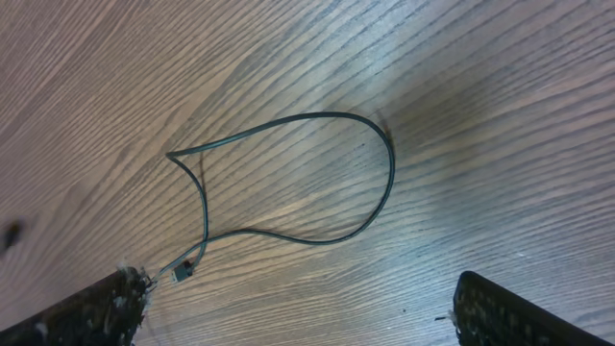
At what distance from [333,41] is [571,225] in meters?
0.205

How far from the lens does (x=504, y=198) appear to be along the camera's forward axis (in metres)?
0.216

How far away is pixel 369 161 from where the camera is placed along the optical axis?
0.776ft

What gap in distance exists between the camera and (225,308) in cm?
33.2

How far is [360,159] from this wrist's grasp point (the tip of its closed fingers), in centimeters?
15.6

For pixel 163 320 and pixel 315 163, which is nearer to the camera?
pixel 315 163

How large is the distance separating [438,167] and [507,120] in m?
0.052

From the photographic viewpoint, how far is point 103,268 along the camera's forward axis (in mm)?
372

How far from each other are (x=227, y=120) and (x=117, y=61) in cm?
11.7

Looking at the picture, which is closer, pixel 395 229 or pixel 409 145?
pixel 409 145

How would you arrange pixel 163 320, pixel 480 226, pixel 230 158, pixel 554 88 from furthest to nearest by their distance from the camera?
pixel 163 320 → pixel 230 158 → pixel 480 226 → pixel 554 88

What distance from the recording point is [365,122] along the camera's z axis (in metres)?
0.228

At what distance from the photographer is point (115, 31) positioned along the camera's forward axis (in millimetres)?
267

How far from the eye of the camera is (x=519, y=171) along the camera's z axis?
0.684 feet

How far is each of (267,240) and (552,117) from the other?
233mm

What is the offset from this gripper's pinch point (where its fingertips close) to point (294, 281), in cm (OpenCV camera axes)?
(-0.9, 6.9, 19.8)

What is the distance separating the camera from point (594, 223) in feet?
0.673

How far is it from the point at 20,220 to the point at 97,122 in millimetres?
210

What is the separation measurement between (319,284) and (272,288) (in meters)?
0.050

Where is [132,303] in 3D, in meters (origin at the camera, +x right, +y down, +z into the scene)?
(-0.046, 0.035, 0.083)

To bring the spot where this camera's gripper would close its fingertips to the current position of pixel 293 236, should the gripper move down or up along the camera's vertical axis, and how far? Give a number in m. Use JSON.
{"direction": "down", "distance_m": 0.023}

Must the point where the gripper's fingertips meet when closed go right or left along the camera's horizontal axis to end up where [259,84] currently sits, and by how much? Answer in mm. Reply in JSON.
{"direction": "left", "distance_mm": 35}

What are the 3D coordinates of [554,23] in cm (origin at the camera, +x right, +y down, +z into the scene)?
(14.5, -8.6, 17.9)

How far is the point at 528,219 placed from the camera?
0.216 m

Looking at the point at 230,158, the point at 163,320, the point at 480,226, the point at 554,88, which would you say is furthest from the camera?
the point at 163,320

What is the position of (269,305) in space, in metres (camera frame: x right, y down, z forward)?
(-0.035, 0.134, 0.312)

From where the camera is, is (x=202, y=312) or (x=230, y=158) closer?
(x=230, y=158)
